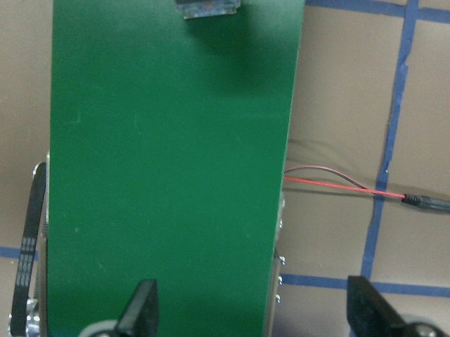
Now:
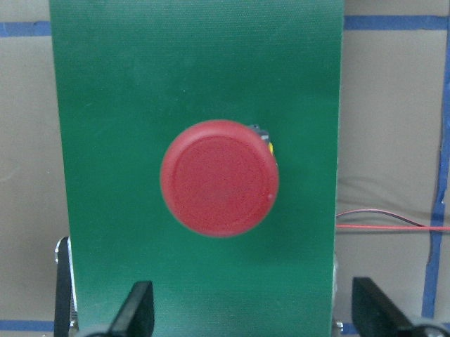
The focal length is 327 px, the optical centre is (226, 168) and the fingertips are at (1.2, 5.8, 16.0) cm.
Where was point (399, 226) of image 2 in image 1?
[344, 186]
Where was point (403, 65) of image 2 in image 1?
[361, 43]
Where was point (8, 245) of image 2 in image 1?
out of view
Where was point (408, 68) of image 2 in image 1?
[366, 47]
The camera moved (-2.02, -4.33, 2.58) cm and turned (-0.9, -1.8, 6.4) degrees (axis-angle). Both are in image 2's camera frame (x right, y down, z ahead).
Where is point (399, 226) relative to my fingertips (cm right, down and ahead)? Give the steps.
Same point in image 1: (344, 186)
Lens distortion: small
With the camera's turn undone = (344, 186) rotated by (0.9, 1.8, -6.4) degrees = (357, 167)
Shift in y = 167 - 226 = -59 px
Pixels from centre = 167 - 168 = -1 px
Depth = (focal length * move down - pixels from centre * move ahead) / shift = (327 * (-4.33) - (-1) * 2.58) / (-59) = (-1415.91 - (-2.58)) / (-59) = -1413.33 / (-59) = 24.0 cm
Right of the camera = (x - centre x) * depth / focal length = (399 - 226) * 24.0 / 327 = 12.7 cm
Down from the camera = (y - centre y) * depth / focal length = (226 - 168) * 24.0 / 327 = 4.3 cm
From the fingertips = (right, down, depth) - fingertips = (12.7, 4.3, 24.0) - (1.2, 5.8, 16.0) = (11.5, -1.5, 8.0) cm
Is that point where the fingertips would close? no
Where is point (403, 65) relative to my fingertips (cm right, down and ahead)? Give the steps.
Same point in image 1: (361, 43)
Lens distortion: small
With the camera's turn undone = (361, 43) rotated by (0.9, 1.8, -6.4) degrees = (359, 20)
Shift in y = 20 - 65 = -45 px
Pixels from centre = 20 - 168 = -148 px
Depth = (focal length * move down - pixels from centre * move ahead) / shift = (327 * (-4.33) - (-148) * 2.58) / (-45) = (-1415.91 - (-381.84)) / (-45) = -1034.07 / (-45) = 23.0 cm
Right of the camera = (x - centre x) * depth / focal length = (403 - 226) * 23.0 / 327 = 12.4 cm
Down from the camera = (y - centre y) * depth / focal length = (65 - 168) * 23.0 / 327 = -7.2 cm
From the fingertips = (right, down, depth) - fingertips = (12.4, -7.2, 23.0) - (1.2, 5.8, 16.0) = (11.2, -13.0, 7.0) cm
Is that point where the fingertips would close? no
